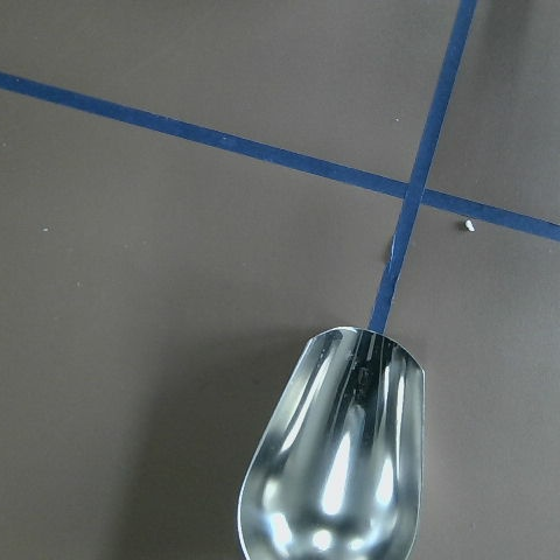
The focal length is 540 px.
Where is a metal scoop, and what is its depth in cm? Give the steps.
Position in the image: (330, 489)
Edges: (260, 443), (421, 446)
Apparent span = sqrt((421 - 260)^2 + (446 - 443)^2) = 161 px
Actual span: about 9.3 cm
Depth = focal length * actual span / apparent span = 540 * 9.3 / 161 = 31.2 cm
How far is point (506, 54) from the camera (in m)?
0.336
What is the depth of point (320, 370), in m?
0.313
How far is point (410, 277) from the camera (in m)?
0.332
